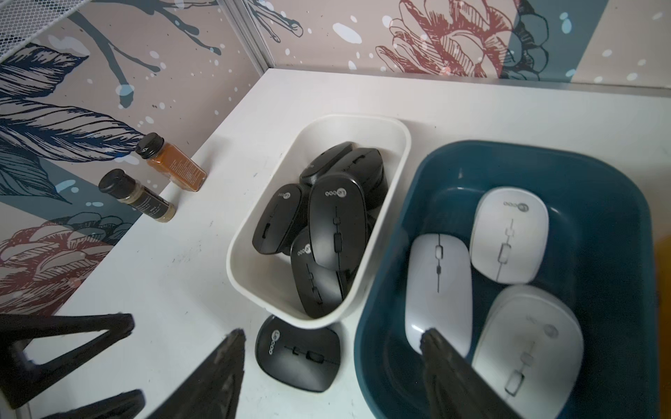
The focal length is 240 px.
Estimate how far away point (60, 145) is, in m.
0.41
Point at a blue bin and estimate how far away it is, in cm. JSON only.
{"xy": [597, 268], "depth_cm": 19.3}
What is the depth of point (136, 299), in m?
0.37
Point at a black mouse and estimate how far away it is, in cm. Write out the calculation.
Pixel: (297, 354)
Edges: (255, 345), (339, 364)
Size in the image = √((339 − 255)² + (364 − 345)²) = 86 px
Actual size ≈ 8.9 cm
Distance = focal length × actual size ÷ size in the image = 240 × 8.9 ÷ 86 = 24.8 cm
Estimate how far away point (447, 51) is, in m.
0.40
